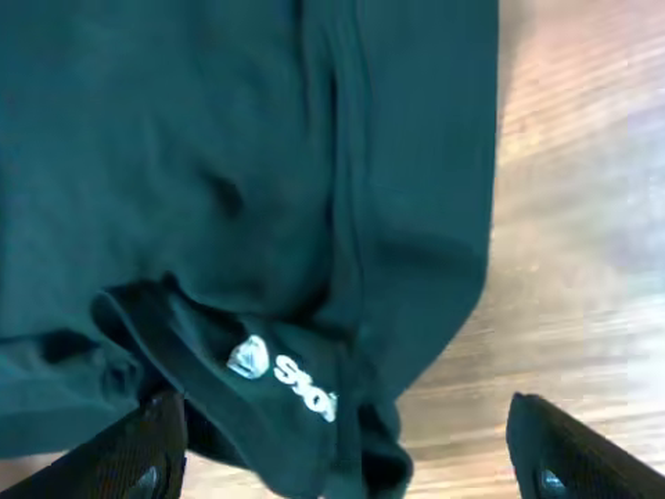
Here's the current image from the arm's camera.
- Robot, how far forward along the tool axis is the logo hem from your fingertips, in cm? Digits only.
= 9.4
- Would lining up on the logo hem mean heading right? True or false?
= False
